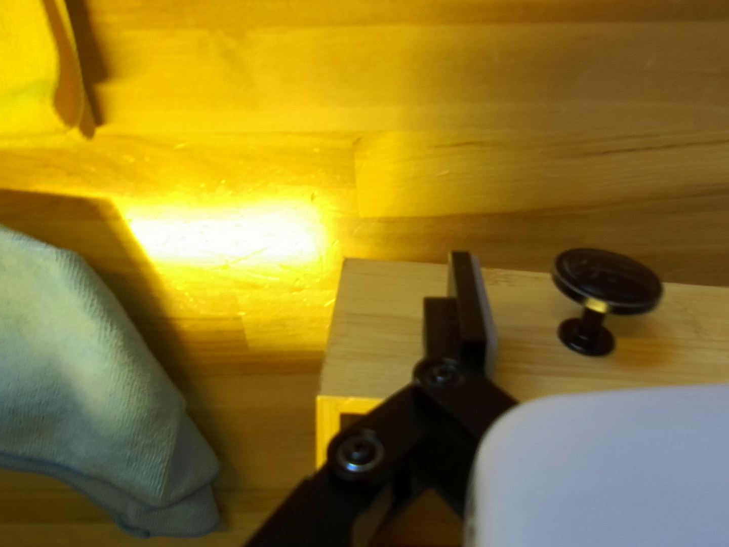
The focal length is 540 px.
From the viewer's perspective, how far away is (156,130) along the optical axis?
26.8 centimetres

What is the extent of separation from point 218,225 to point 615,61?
0.213 m

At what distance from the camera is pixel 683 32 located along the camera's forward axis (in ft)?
0.766

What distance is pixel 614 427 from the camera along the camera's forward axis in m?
0.069

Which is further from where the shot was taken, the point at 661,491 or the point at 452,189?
the point at 452,189

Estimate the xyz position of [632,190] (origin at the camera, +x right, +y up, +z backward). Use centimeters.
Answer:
(14.0, 4.3, -27.2)

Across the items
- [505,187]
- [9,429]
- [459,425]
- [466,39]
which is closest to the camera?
[459,425]

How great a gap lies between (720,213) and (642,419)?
0.264 meters

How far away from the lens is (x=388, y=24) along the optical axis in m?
0.238

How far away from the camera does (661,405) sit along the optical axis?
0.072m

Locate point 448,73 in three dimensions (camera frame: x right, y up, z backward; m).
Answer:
(0.039, 0.093, -0.247)

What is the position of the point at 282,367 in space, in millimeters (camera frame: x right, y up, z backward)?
(-51, -60, -345)

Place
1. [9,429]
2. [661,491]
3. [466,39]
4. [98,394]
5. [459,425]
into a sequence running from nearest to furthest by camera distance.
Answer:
[661,491] → [459,425] → [466,39] → [98,394] → [9,429]

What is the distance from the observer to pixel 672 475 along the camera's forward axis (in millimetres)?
62

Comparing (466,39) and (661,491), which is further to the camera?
(466,39)

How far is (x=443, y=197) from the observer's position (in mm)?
280

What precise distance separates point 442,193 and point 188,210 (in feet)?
0.440

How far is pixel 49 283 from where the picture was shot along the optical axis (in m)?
0.276

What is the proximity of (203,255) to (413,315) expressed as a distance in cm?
17.3

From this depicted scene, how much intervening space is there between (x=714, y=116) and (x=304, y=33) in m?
0.199

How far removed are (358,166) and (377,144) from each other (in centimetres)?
1.5

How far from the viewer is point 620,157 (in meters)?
0.264

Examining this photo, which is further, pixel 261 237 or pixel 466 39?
pixel 261 237
